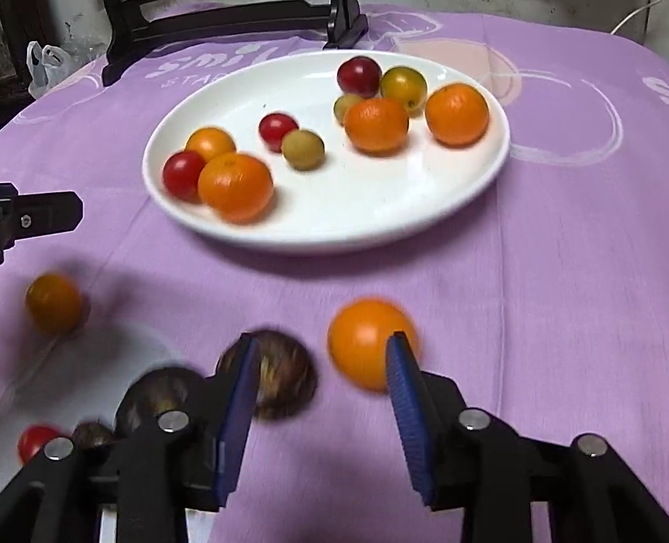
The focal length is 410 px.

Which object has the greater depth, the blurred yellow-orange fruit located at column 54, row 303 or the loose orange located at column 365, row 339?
The blurred yellow-orange fruit.
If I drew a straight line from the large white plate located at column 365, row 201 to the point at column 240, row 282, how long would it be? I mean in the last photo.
Approx. 3.5 inches.
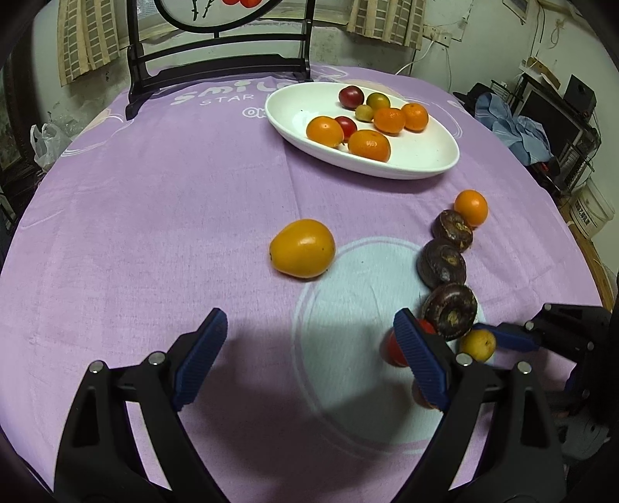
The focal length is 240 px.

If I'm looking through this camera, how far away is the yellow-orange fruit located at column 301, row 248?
Approx. 5.6 inches.
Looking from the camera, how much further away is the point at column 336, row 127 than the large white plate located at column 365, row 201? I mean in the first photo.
Approx. 2.3 inches.
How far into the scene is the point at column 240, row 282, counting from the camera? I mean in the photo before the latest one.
Approx. 8.5 inches.
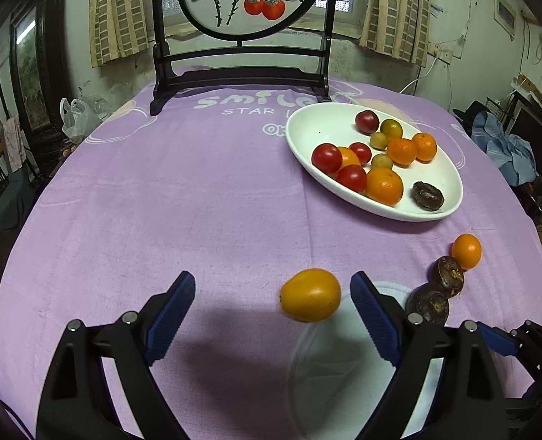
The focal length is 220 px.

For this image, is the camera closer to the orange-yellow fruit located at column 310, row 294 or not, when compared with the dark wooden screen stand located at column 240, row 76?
Yes.
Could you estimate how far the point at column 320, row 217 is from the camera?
Approx. 8.1 inches.
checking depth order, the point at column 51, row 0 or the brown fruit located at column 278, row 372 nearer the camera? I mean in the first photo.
The brown fruit located at column 278, row 372.
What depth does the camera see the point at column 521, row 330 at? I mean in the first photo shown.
Approx. 7.0 inches.
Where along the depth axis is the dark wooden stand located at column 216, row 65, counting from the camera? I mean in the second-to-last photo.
Approx. 13.3 inches.
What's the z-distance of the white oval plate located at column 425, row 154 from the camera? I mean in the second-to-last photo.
Approx. 10.6 inches.
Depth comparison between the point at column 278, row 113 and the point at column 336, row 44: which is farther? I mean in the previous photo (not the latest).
The point at column 336, row 44.
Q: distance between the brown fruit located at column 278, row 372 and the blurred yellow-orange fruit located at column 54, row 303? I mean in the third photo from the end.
Approx. 5.4 inches.
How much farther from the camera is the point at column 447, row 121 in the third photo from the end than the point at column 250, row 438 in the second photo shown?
6.1 inches.
